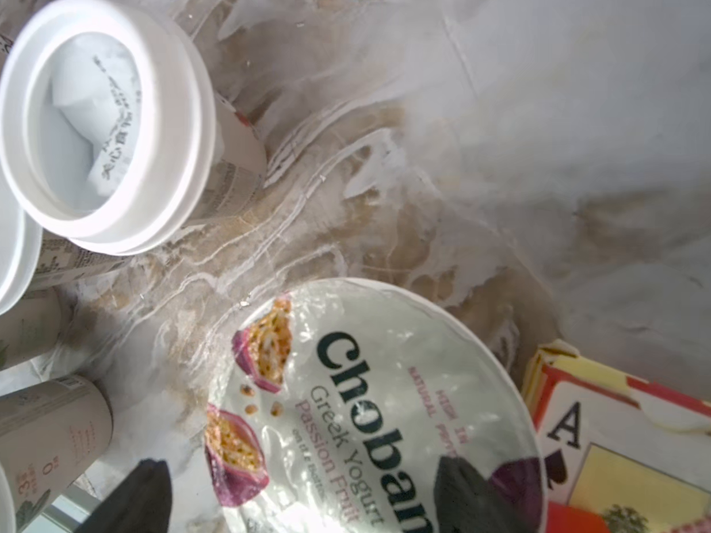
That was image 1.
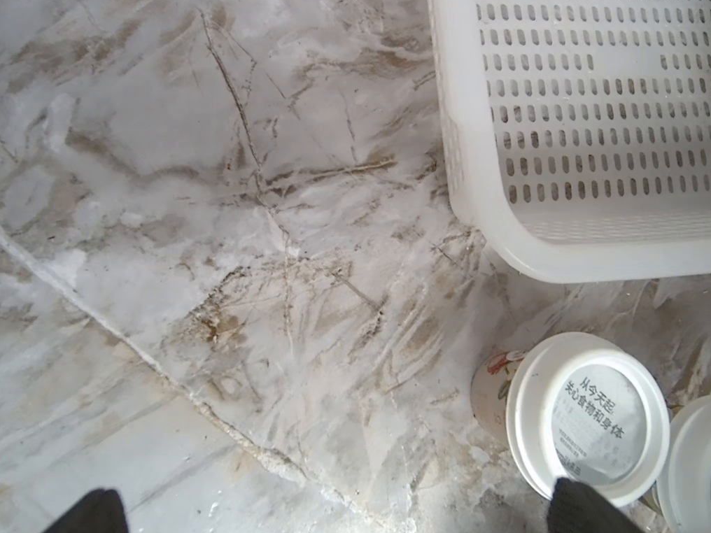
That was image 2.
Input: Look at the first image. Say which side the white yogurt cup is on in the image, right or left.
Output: Left
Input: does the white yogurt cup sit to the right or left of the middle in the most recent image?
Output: Right
